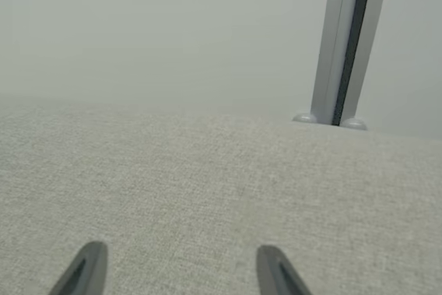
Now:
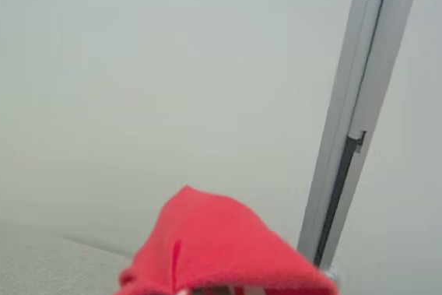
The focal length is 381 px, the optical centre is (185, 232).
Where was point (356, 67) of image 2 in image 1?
out of view
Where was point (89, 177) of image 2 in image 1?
[58, 53]
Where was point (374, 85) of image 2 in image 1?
out of view
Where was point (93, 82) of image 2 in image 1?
out of view
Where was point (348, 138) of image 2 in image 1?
out of view
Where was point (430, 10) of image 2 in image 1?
out of view
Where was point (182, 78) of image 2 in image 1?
out of view
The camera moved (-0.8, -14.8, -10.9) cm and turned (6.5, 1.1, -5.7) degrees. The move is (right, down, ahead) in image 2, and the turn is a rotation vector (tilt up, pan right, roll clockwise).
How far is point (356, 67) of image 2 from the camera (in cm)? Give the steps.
Same point in image 1: out of view, so can't triangulate
Depth by eye ~ 51.7 cm
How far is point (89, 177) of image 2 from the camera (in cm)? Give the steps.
Same point in image 1: (58, 53)
Lens distortion: small
Without the rotation = (58, 53) rotated by (-6.5, -1.1, 5.7) degrees = (72, 91)
Shift in y = 91 - 177 = -86 px
Pixels from centre = 91 - 232 = -141 px
Depth = (focal length * move down - pixels from centre * move ahead) / shift = (381 * (-14.8) - (-141) * (-10.9)) / (-86) = (-5638.8 - 1536.9) / (-86) = -7175.7 / (-86) = 83.4 cm
